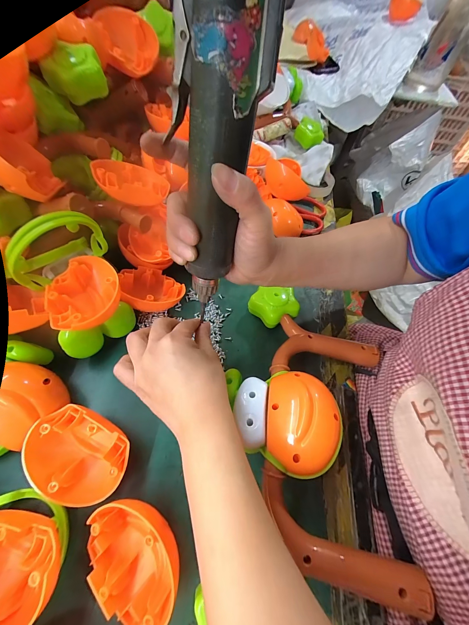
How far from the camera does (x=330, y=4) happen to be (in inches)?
39.52

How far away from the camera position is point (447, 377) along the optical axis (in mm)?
170

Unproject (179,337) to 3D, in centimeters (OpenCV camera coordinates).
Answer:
(-4.7, 2.2, 20.9)

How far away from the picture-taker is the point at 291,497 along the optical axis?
0.833 ft

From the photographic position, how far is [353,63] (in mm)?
698

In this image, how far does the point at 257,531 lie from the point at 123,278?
0.290 m

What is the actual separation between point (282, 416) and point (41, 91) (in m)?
0.442

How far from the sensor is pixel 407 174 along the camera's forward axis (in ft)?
3.144

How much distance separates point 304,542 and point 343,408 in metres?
0.141

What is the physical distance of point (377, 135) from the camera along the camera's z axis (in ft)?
3.751

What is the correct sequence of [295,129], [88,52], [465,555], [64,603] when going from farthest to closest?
1. [295,129]
2. [88,52]
3. [64,603]
4. [465,555]

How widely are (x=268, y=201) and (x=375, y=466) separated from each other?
42.1 cm

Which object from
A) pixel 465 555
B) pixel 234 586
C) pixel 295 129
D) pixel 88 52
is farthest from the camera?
pixel 295 129

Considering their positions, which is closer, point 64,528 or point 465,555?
point 465,555

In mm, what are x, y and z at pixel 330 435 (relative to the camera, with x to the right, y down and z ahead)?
(84, 108, 213)

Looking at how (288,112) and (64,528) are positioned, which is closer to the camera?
(64,528)

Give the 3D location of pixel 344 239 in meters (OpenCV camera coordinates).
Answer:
(0.120, -0.080, 0.268)

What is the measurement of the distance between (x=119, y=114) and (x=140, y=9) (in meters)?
0.128

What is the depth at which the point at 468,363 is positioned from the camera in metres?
0.163

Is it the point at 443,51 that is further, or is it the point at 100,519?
the point at 443,51

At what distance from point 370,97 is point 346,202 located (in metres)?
0.784

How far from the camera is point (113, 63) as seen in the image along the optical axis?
0.317 m

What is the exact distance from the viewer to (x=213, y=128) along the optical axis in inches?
5.63
